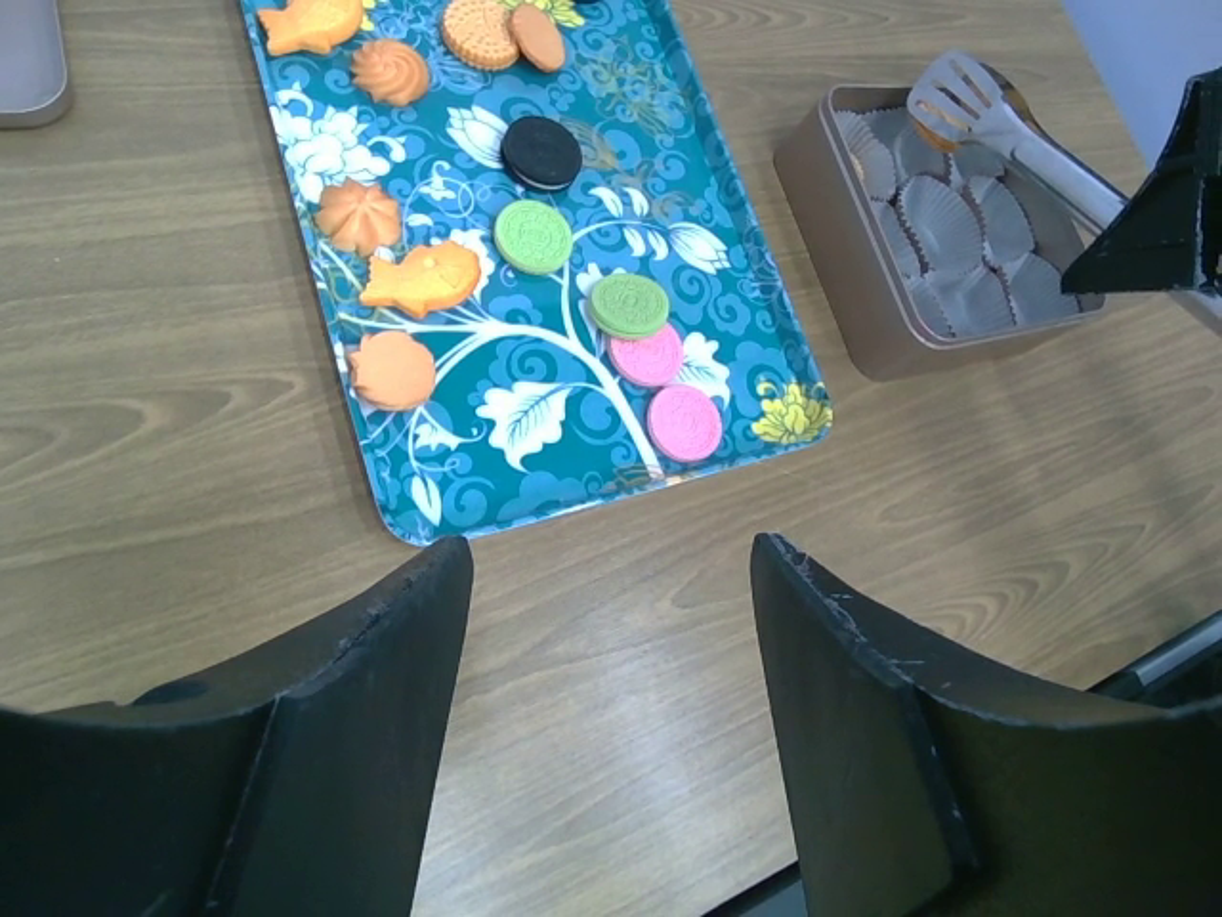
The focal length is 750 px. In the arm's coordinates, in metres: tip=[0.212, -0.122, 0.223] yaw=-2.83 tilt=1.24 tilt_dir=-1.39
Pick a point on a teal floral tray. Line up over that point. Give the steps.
Teal floral tray: at (527, 434)
Spot straight below the gripper: (454, 649)
Gap right in the picture ≈ 0.029 m
Gap up in the picture ≈ 0.107 m
Picture right, in the arm's axes = (cos(yaw), sin(yaw)) = (cos(-2.83), sin(-2.83)) = (-0.952, -0.307)
Picture up, in the arm's axes = (-sin(yaw), cos(yaw)) = (0.307, -0.952)
Move = gap right · picture right + gap up · picture up = 0.029 · (-0.952, -0.307) + 0.107 · (0.307, -0.952) = (0.005, -0.111) m
New position = tip + move = (0.212, -0.122) + (0.005, -0.111) = (0.217, -0.233) m
Length of the move = √(0.005² + (-0.111)²) = 0.111 m
Lined up already (within 0.02 m)? 0.111 ≥ 0.02, so no
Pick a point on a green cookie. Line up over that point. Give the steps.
Green cookie: at (531, 237)
Spot straight below the gripper: (454, 649)
Gap right in the picture ≈ 0.026 m
Gap up in the picture ≈ 0.220 m
Picture right, in the arm's axes = (cos(yaw), sin(yaw)) = (cos(-2.83), sin(-2.83)) = (-0.952, -0.307)
Picture up, in the arm's axes = (-sin(yaw), cos(yaw)) = (0.307, -0.952)
Move = gap right · picture right + gap up · picture up = 0.026 · (-0.952, -0.307) + 0.220 · (0.307, -0.952) = (0.043, -0.217) m
New position = tip + move = (0.212, -0.122) + (0.043, -0.217) = (0.255, -0.339) m
Length of the move = √(0.043² + (-0.217)²) = 0.221 m
Lined up already (within 0.02 m)? 0.221 ≥ 0.02, so no
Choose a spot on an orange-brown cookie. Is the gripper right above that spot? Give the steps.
Orange-brown cookie: at (388, 67)
Spot straight below the gripper: (454, 649)
Gap right in the picture ≈ -0.059 m
Gap up in the picture ≈ 0.304 m
Picture right, in the arm's axes = (cos(yaw), sin(yaw)) = (cos(-2.83), sin(-2.83)) = (-0.952, -0.307)
Picture up, in the arm's axes = (-sin(yaw), cos(yaw)) = (0.307, -0.952)
Move = gap right · picture right + gap up · picture up = -0.059 · (-0.952, -0.307) + 0.304 · (0.307, -0.952) = (0.149, -0.271) m
New position = tip + move = (0.212, -0.122) + (0.149, -0.271) = (0.361, -0.393) m
Length of the move = √(0.149² + (-0.271)²) = 0.309 m
Lined up (within 0.02 m)? 0.309 ≥ 0.02, so no
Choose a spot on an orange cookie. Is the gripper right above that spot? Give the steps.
Orange cookie: at (478, 37)
Spot straight below the gripper: (454, 649)
Gap right in the picture ≈ -0.011 m, after correcting for the viewing angle (in raw pixels, the point is right of the landing spot)
Gap up in the picture ≈ 0.343 m
Picture right, in the arm's axes = (cos(yaw), sin(yaw)) = (cos(-2.83), sin(-2.83)) = (-0.952, -0.307)
Picture up, in the arm's axes = (-sin(yaw), cos(yaw)) = (0.307, -0.952)
Move = gap right · picture right + gap up · picture up = -0.011 · (-0.952, -0.307) + 0.343 · (0.307, -0.952) = (0.116, -0.323) m
New position = tip + move = (0.212, -0.122) + (0.116, -0.323) = (0.328, -0.445) m
Length of the move = √(0.116² + (-0.323)²) = 0.343 m
Lined up (within 0.02 m)? 0.343 ≥ 0.02, so no
